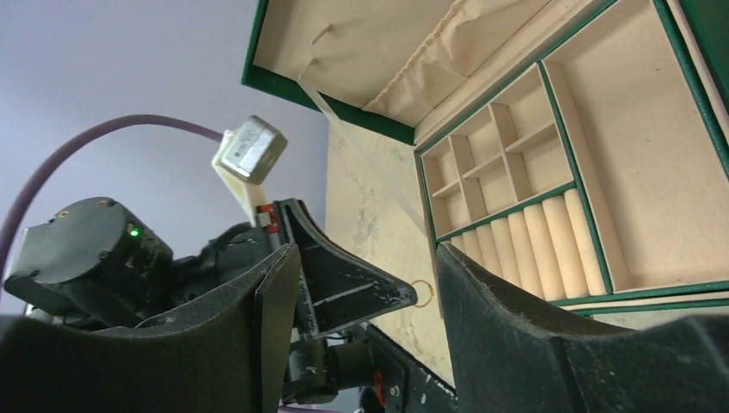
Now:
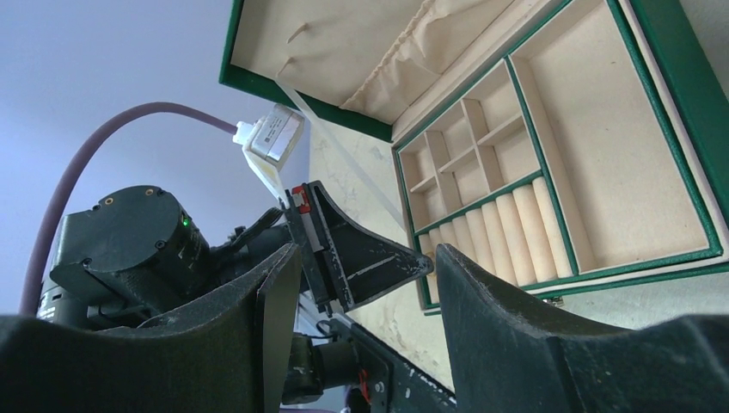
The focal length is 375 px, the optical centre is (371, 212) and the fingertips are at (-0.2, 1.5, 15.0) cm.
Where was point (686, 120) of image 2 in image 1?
out of view
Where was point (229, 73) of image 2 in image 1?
[252, 74]
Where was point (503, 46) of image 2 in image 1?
[536, 50]
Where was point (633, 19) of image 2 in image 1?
[684, 24]
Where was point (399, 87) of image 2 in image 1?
[423, 90]
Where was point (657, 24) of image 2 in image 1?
[711, 30]
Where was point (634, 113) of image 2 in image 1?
[679, 124]
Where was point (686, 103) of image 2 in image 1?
out of view
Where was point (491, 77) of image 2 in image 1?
[521, 82]
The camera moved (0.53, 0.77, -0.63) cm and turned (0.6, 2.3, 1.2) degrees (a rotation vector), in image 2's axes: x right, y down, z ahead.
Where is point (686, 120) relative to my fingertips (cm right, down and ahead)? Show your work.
Match in image 1: out of view, so can't triangulate
Depth ≈ 16.3 cm
Right of the camera ≈ 13.9 cm
Down from the camera ≈ -4.1 cm
From the fingertips = (right, down, depth) - fingertips = (13.9, -4.1, 16.3) - (-0.2, 1.5, 15.0) = (14.1, -5.6, 1.3) cm
Would closing now pinch that exact spot? no
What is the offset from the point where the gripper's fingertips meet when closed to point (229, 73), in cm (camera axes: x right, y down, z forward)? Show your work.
Match in image 1: (252, 74)
Lens distortion: small
Without the rotation = (252, 74) rotated by (-0.6, -2.3, -1.2) degrees = (233, 79)
Shift in y = 79 - 73 = 6 px, too small to triangulate
Depth ≈ 31.3 cm
Right of the camera = (x - centre x) · depth / focal length = (229 - 371) · 31.3 / 375 = -11.9 cm
Down from the camera = (y - centre y) · depth / focal length = (73 - 212) · 31.3 / 375 = -11.6 cm
From the fingertips = (right, down, depth) - fingertips = (-11.9, -11.6, 31.3) - (-0.2, 1.5, 15.0) = (-11.7, -13.1, 16.3) cm
Would closing now pinch that exact spot? no
